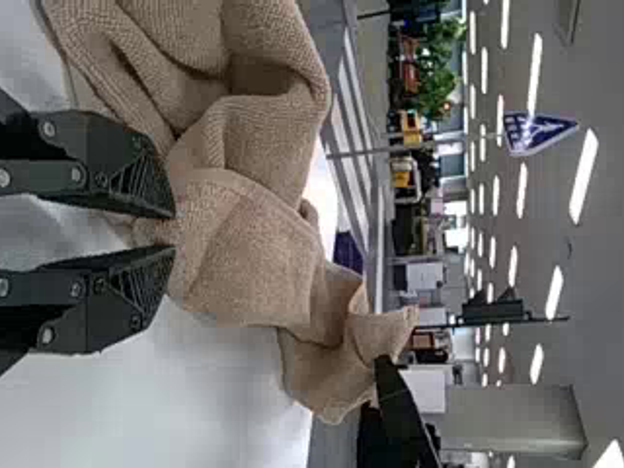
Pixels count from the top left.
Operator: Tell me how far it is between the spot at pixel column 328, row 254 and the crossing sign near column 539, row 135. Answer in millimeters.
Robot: Roughly 2912 millimeters.
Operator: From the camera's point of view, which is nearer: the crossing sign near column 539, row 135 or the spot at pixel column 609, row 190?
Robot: The crossing sign near column 539, row 135 is closer.
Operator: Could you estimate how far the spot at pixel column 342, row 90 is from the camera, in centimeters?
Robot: Approximately 528 centimeters.
